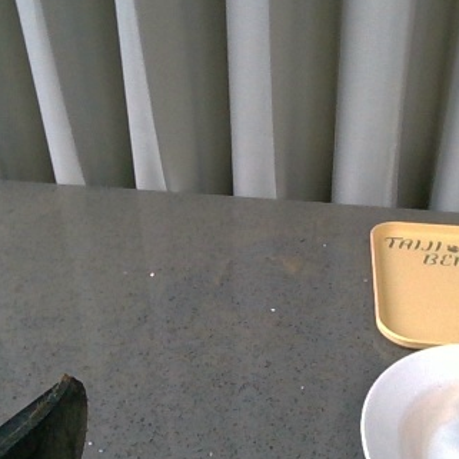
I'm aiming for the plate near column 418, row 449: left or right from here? right
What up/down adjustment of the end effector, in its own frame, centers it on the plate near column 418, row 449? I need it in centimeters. down: 22 centimeters
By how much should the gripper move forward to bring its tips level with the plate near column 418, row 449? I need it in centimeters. roughly 20 centimeters
